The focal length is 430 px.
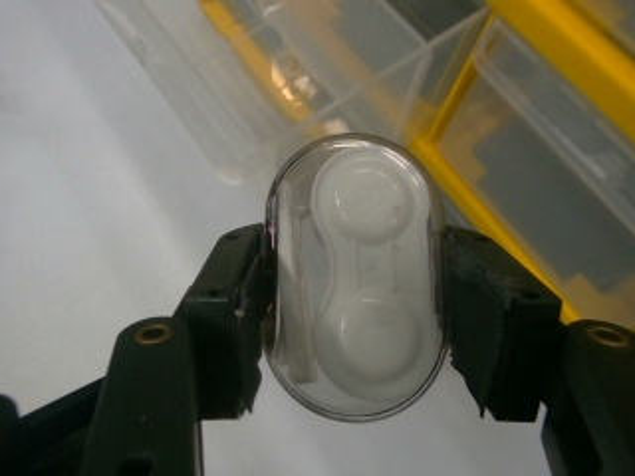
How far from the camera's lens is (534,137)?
0.162 metres

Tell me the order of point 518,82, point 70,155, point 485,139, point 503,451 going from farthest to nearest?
point 70,155 → point 503,451 → point 485,139 → point 518,82

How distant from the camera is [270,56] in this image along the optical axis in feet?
1.120

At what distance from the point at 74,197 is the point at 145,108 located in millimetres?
94

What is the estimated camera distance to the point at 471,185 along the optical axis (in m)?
0.209

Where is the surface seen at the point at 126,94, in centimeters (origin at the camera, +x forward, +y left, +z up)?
(36.1, 16.2, 12.2)

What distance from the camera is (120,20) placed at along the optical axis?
0.490 ft

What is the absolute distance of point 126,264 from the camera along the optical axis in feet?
1.030

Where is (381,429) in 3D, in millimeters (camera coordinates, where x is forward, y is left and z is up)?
(285, -43, -127)

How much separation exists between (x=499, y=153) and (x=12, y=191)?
0.346 meters

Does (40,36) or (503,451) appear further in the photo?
(40,36)

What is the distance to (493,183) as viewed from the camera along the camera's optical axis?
196 millimetres

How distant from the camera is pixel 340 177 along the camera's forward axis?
85 mm

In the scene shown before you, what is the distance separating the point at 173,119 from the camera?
355 millimetres

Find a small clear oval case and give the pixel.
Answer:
(352,276)

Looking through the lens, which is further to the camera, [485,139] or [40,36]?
[40,36]

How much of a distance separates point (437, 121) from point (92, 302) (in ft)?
0.854

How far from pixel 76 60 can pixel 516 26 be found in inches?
14.62
